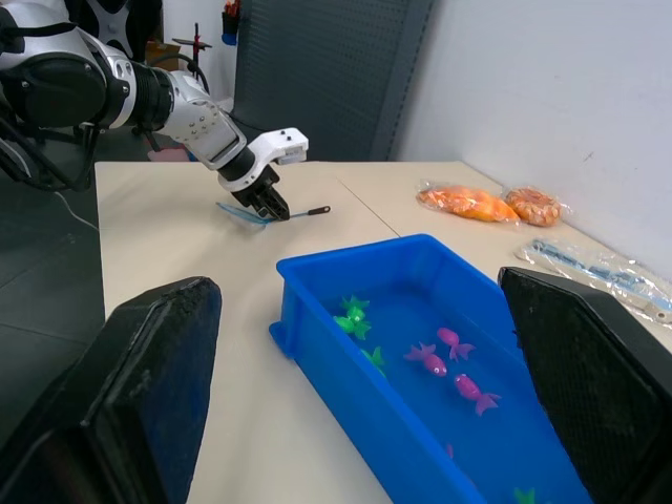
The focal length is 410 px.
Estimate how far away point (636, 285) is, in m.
0.59
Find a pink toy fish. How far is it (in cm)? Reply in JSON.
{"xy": [433, 362], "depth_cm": 36.4}
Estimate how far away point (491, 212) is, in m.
0.70
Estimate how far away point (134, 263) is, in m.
0.43
